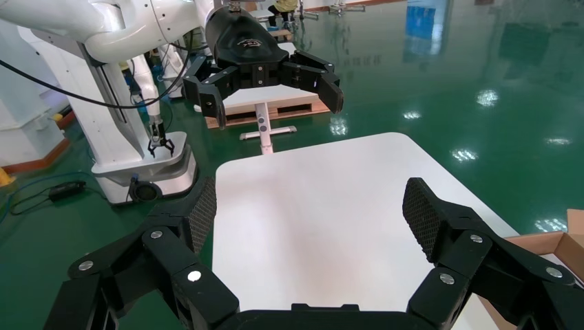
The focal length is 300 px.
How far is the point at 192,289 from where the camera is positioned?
7.6 centimetres

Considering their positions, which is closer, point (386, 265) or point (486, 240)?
point (486, 240)

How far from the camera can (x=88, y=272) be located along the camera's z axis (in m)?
0.084

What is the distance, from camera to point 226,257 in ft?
1.854

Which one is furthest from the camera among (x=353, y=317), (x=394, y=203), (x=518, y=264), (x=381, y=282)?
(x=394, y=203)

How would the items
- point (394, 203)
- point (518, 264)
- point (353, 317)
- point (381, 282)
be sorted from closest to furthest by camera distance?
point (353, 317)
point (518, 264)
point (381, 282)
point (394, 203)

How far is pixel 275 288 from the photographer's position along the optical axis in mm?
508

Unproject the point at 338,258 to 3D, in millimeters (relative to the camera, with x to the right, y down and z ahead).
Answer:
(82, 166, 553)

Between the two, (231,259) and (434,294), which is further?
(231,259)

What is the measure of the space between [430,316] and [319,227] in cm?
55.7

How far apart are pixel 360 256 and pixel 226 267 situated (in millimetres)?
247

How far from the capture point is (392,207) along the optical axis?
2.148 ft

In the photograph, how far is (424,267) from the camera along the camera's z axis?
52.8 cm

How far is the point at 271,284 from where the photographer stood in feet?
1.689

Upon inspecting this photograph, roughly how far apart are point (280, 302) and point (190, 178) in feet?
5.197

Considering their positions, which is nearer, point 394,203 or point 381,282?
point 381,282

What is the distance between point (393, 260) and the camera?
0.544 metres

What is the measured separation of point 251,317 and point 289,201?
621mm

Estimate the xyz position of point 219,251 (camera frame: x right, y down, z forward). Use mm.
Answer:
(-143, 161, 576)

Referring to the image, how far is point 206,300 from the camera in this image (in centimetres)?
7.3

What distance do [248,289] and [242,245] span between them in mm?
98

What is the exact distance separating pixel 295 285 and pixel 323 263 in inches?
2.61

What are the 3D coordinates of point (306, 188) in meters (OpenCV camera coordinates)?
(0.029, 0.048, 0.723)
